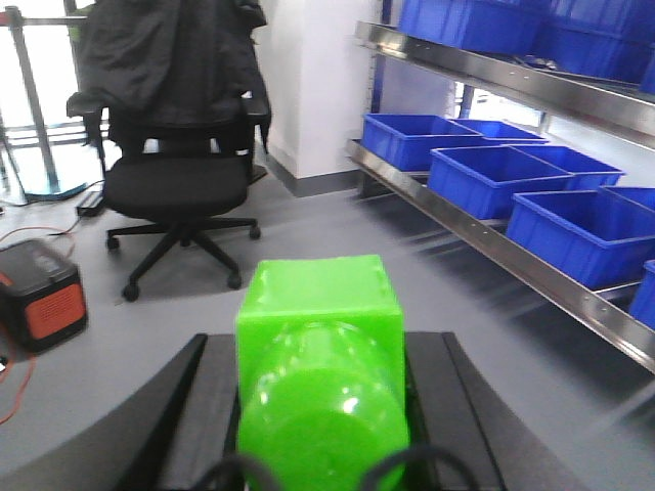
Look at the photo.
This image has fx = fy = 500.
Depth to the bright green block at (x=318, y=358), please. 0.09 m
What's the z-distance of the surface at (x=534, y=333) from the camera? 1.81 m
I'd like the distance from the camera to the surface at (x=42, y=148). 2.42 m
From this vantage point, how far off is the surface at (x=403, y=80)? 2.51 m
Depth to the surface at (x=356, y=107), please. 2.45 m
